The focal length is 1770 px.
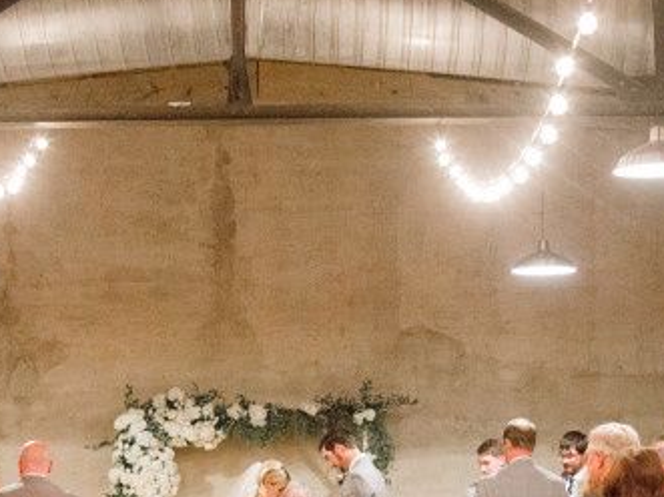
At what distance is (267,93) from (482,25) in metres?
2.34

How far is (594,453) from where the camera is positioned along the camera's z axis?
630 cm

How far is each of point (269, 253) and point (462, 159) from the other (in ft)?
5.04

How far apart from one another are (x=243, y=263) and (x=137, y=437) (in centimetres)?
147

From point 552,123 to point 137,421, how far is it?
14.7ft

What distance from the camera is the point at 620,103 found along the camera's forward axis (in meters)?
8.27

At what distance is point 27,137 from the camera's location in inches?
498

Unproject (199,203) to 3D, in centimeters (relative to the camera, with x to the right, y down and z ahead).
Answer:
(-94, -32, 1261)

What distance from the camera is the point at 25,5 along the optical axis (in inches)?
414

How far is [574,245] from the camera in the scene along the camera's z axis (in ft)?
41.6

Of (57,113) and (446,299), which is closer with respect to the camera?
(57,113)

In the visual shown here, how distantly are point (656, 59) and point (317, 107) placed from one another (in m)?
1.55

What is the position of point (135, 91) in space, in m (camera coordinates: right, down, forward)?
(-1.39, -1.11, 12.55)

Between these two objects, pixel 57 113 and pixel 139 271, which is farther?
pixel 139 271

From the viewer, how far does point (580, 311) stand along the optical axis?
41.5 feet

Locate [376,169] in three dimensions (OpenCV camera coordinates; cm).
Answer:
(31, -56, 1267)

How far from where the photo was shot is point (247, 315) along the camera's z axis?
12.5 meters

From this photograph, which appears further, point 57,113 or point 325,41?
point 325,41

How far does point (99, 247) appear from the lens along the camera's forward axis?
12.5m

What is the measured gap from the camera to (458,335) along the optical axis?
1257 centimetres

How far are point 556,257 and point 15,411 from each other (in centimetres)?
418
